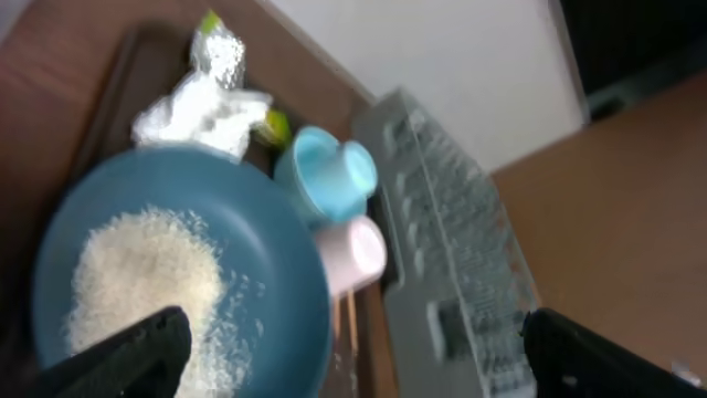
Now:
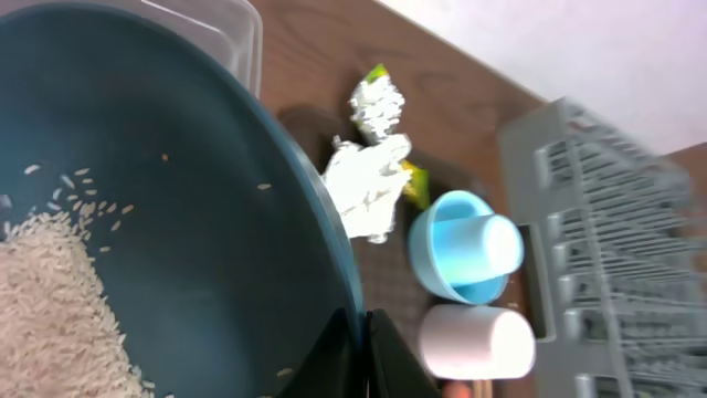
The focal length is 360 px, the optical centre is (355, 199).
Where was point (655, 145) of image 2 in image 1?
[470, 163]
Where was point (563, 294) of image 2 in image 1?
[411, 240]
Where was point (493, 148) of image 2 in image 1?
[348, 129]
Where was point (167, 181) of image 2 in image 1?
out of view
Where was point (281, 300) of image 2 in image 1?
moved
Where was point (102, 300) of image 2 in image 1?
out of view
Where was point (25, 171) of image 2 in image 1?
out of view
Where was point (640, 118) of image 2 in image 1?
[458, 136]
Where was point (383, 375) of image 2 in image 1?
on the gripper
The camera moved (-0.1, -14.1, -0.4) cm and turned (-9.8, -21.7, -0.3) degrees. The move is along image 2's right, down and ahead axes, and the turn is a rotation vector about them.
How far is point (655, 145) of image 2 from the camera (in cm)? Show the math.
In image 1: (470, 163)
Lens distortion: small
Corrected for the turn = (470, 163) rotated by (9.8, 21.7, 0.3) degrees = (660, 83)
Disparity in y = 83 - 145 = -62 px
Pixels from centre = 83 - 199 = -116 px
Depth = (focal length * move down - pixels from centre * move ahead) / disparity = (360 * (-14.1) - (-116) * (-0.4)) / (-62) = (-5076 - 46.4) / (-62) = -5122.4 / (-62) = 82.6 cm
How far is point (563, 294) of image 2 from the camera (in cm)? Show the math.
In image 1: (411, 240)
Lens distortion: small
Corrected for the turn = (411, 240) rotated by (9.8, 21.7, 0.3) degrees = (567, 180)
Disparity in y = 180 - 294 = -114 px
Pixels from centre = 180 - 199 = -19 px
Depth = (focal length * move down - pixels from centre * move ahead) / disparity = (360 * (-14.1) - (-19) * (-0.4)) / (-114) = (-5076 - 7.6) / (-114) = -5083.6 / (-114) = 44.6 cm
